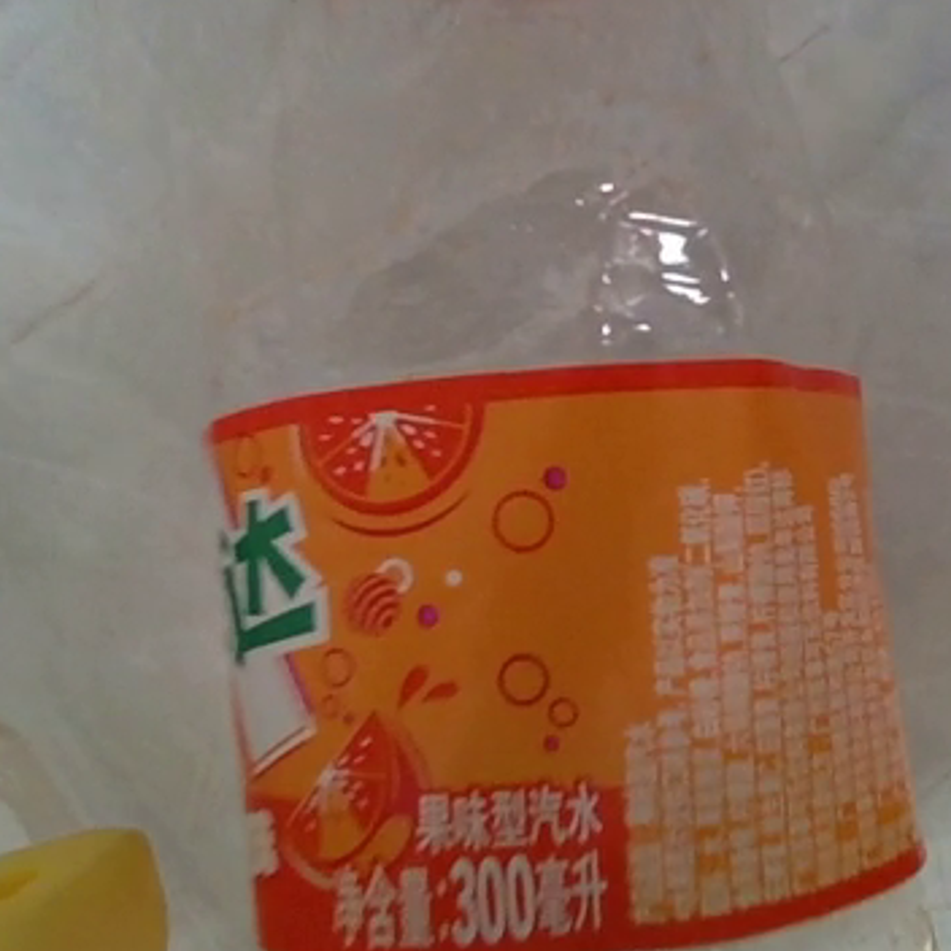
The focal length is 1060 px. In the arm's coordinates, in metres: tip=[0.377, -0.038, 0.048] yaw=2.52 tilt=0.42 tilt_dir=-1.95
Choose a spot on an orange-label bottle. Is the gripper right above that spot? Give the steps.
Orange-label bottle: pixel (571, 644)
Spot straight below the gripper: (574, 882)
Offset right in the image ~ 0.003 m
Offset up in the image ~ 0.024 m
Image right, in the arm's axes = (cos(yaw), sin(yaw)) = (cos(2.52), sin(2.52)) = (-0.813, 0.582)
Image up, in the arm's axes = (-sin(yaw), cos(yaw)) = (-0.582, -0.813)
Move = offset right * image right + offset up * image up = 0.003 * (-0.813, 0.582) + 0.024 * (-0.582, -0.813) = (-0.016, -0.018) m
Goal = tip + move = (0.377, -0.038) + (-0.016, -0.018) = (0.361, -0.056) m
Length of the move = sqrt((-0.016)**2 + (-0.018)**2) = 0.024 m
Lined up (within 0.02 m)? 0.024 >= 0.02, so no
